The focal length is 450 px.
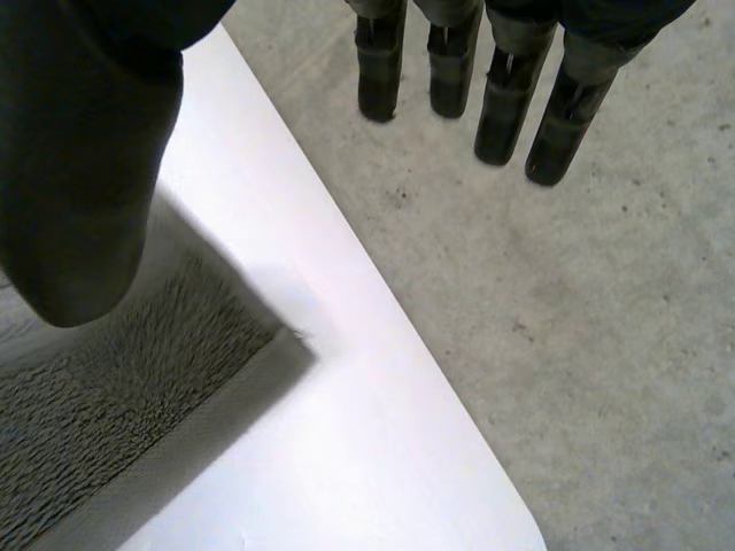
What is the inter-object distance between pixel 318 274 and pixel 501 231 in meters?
0.214

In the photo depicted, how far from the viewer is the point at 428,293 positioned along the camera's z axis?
543mm

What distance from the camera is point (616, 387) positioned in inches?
18.94

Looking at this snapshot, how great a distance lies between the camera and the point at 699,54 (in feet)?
1.371

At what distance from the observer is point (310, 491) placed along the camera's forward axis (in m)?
0.277

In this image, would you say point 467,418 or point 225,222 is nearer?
point 225,222

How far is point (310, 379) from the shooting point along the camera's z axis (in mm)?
335

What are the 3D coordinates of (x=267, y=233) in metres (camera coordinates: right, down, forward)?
(-0.086, -0.034, 0.406)

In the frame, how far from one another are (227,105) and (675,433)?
1.917 ft

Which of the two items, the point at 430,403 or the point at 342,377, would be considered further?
the point at 430,403

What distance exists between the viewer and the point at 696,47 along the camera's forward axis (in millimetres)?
418

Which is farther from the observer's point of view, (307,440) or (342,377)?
(342,377)

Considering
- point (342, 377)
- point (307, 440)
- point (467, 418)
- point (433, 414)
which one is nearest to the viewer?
point (307, 440)

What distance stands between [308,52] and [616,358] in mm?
504

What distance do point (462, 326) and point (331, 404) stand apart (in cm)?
24.6

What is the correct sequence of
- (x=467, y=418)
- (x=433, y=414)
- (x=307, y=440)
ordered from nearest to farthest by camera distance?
(x=307, y=440), (x=433, y=414), (x=467, y=418)

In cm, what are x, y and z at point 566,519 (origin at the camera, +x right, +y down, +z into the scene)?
(23.5, 28.6, 51.8)

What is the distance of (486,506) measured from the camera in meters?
0.445

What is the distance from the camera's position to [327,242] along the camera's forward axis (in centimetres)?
49.1

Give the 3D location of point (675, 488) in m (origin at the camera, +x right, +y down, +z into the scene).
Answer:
(0.330, 0.229, 0.473)

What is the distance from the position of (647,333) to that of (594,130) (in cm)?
21.6

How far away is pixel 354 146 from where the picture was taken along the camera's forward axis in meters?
0.554

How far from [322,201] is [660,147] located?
35.7 cm
